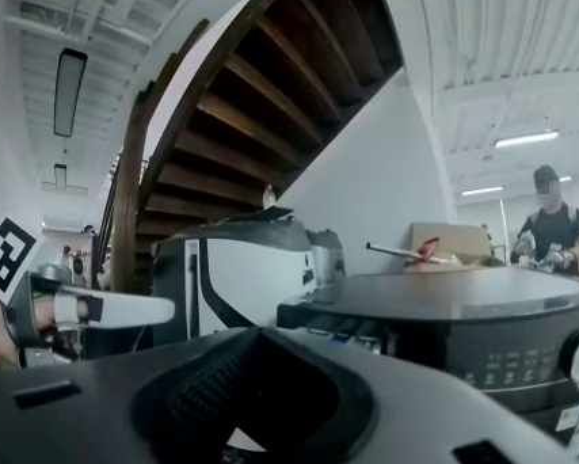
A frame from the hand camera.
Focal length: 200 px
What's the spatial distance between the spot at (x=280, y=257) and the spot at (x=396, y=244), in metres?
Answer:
1.326 m.
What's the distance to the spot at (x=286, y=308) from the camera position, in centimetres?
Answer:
36.6 cm.
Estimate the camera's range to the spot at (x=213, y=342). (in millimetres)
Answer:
79 mm.
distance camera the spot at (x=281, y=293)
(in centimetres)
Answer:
64.0 cm.
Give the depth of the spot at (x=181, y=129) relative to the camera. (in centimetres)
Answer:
102.4 cm.
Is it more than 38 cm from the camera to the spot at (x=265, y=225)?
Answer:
Yes.
